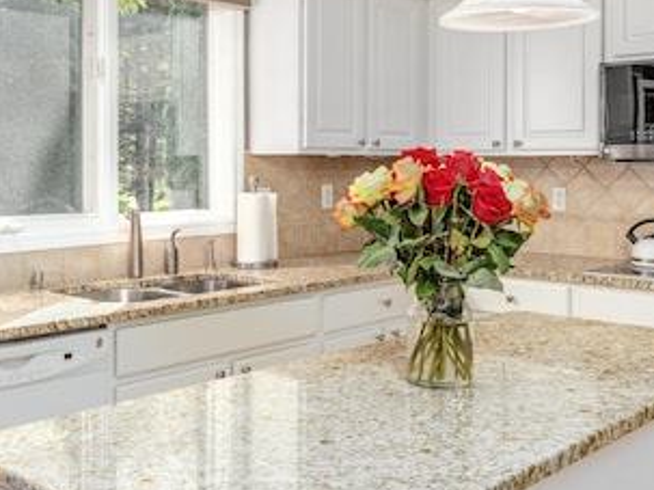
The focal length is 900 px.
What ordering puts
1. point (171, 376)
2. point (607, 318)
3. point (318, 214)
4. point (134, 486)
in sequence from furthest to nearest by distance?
1. point (318, 214)
2. point (607, 318)
3. point (171, 376)
4. point (134, 486)

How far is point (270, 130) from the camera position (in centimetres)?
392

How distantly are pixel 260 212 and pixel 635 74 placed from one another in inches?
65.1

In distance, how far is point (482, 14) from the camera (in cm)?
206

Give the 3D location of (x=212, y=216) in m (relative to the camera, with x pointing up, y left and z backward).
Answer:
(0.12, 0.50, -3.90)

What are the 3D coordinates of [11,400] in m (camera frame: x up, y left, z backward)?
(-0.43, 0.88, -2.51)

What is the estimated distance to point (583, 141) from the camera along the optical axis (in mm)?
3957

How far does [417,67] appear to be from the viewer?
437 cm

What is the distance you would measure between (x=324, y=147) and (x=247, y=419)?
251 centimetres

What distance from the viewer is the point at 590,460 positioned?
1.56 m

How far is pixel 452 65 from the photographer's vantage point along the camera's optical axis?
435 cm

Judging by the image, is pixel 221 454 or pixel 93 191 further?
pixel 93 191

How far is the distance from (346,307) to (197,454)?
7.63ft

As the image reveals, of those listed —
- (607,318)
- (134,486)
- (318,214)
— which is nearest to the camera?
(134,486)

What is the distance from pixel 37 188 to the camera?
330cm

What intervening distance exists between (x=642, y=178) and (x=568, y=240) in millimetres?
476

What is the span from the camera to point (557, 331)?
7.49 ft

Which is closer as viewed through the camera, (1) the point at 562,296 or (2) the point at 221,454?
(2) the point at 221,454

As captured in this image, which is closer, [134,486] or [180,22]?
[134,486]

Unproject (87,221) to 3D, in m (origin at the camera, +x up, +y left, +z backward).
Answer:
(0.09, 0.92, -3.44)

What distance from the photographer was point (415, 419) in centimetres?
153

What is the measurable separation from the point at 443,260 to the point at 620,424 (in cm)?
40

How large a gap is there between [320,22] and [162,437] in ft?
8.98
